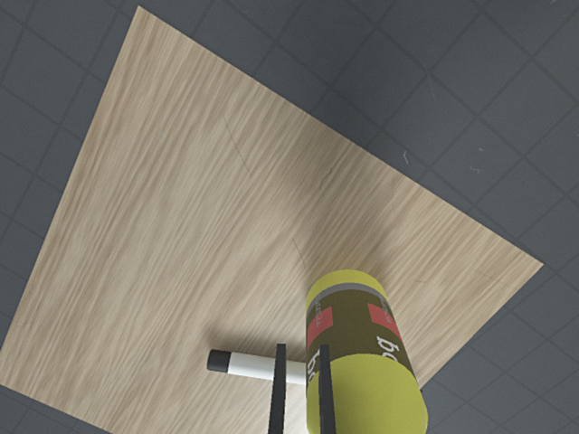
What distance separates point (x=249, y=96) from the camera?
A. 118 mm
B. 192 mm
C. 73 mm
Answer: B
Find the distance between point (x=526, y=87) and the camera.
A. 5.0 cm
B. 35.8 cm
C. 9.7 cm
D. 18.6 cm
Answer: D
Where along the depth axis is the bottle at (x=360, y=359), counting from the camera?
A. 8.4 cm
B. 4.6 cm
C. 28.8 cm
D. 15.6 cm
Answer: D
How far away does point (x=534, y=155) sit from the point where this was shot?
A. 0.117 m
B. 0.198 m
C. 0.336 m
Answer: B
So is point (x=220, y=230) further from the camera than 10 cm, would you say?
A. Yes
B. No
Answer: A
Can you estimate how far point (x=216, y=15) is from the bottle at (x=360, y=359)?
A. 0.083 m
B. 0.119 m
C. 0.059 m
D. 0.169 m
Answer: D
